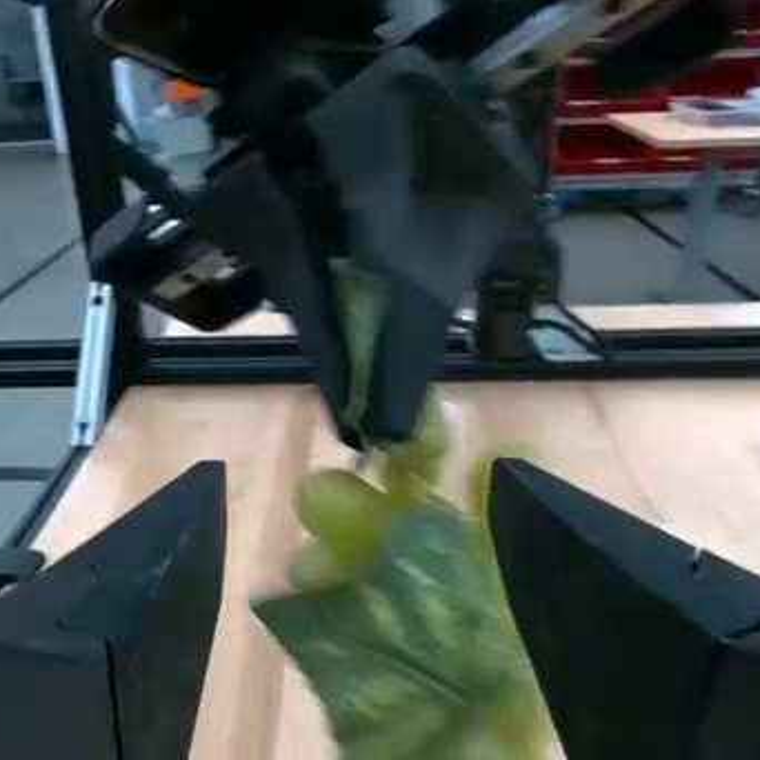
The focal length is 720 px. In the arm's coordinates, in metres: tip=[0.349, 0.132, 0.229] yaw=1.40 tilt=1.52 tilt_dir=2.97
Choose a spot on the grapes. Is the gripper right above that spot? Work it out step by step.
Grapes: pixel (352, 516)
Going straight down, the gripper lands at: (371, 737)
Error right in the picture: about 0.000 m
Error up in the picture: about 0.028 m
Picture right, in the arm's axes = (cos(yaw), sin(yaw)) = (cos(1.40), sin(1.40)) = (0.170, 0.985)
Picture up, in the arm's axes = (-sin(yaw), cos(yaw)) = (-0.985, 0.170)
Move = error right * picture right + error up * picture up = 0.000 * (0.170, 0.985) + 0.028 * (-0.985, 0.170) = (-0.028, 0.005) m
Goal = tip + move = (0.349, 0.132) + (-0.028, 0.005) = (0.321, 0.137) m
Length of the move = sqrt((-0.028)^2 + 0.005^2) = 0.028 m
Lined up (within 0.02 m)? 0.028 >= 0.02, so no
